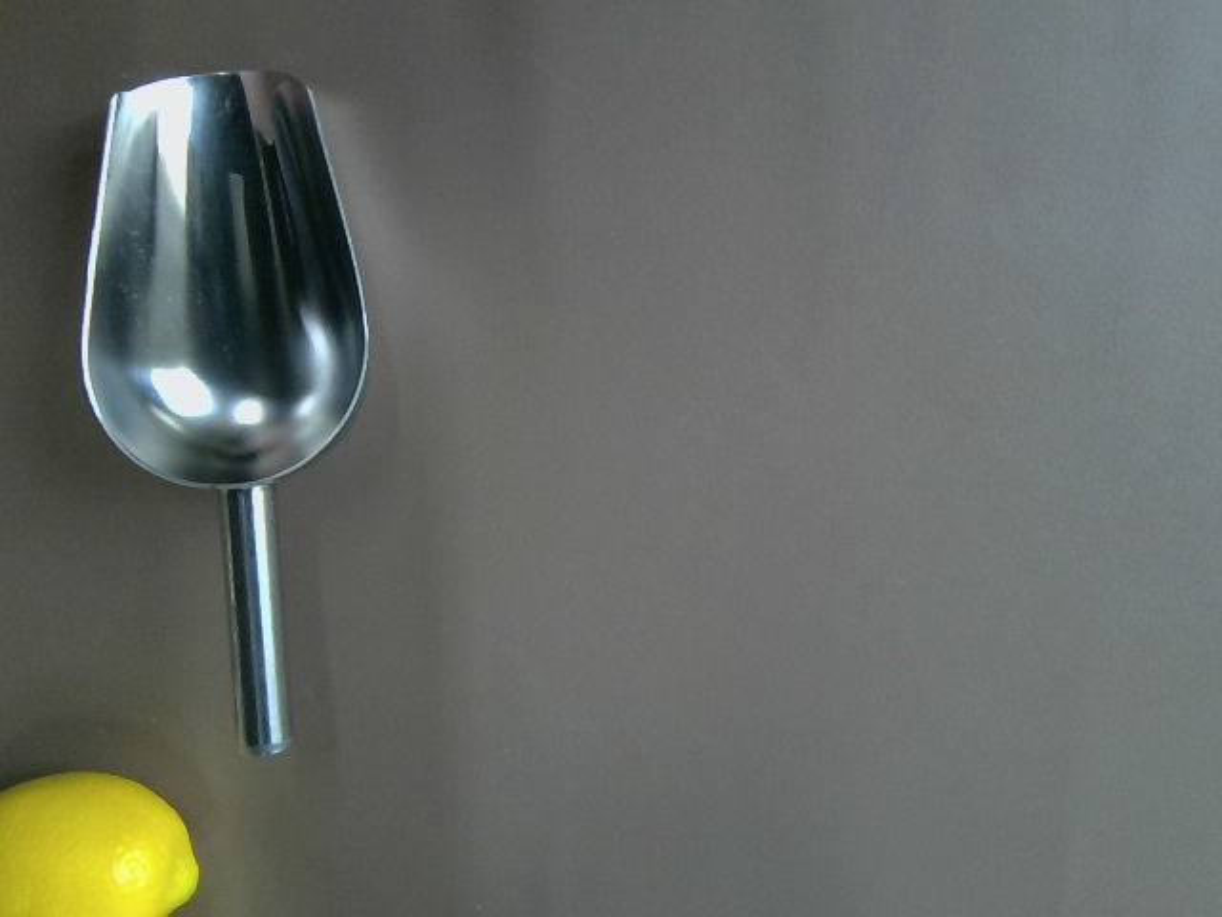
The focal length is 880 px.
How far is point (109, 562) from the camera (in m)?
0.355
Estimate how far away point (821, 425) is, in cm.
34.6
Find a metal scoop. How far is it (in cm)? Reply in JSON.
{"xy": [222, 335], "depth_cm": 31.5}
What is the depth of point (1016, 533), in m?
0.356
